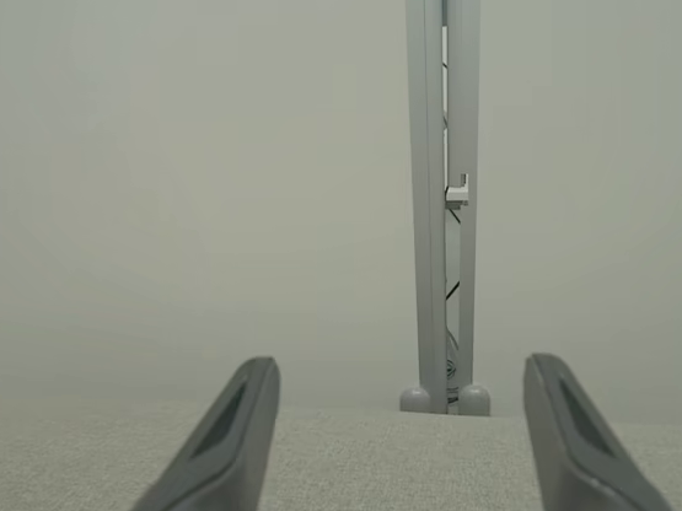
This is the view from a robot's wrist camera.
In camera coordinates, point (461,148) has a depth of 657mm.
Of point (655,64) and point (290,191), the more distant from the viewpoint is point (290,191).
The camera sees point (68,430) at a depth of 456mm.
